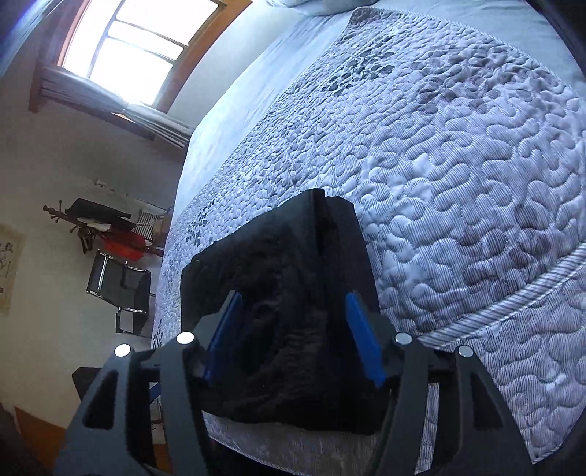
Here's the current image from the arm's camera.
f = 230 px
[INFO] depth at pixel (403,230): 0.191 m.
[INFO] depth at pixel (192,175): 1.060 m.
[INFO] depth at pixel (450,306): 0.147 m.
[INFO] pixel (259,301) camera range: 0.179 m.
[INFO] distance from pixel (209,373) to pixel (399,171): 0.232 m.
[INFO] d(pixel (450,306), pixel (403,230)): 0.082 m.
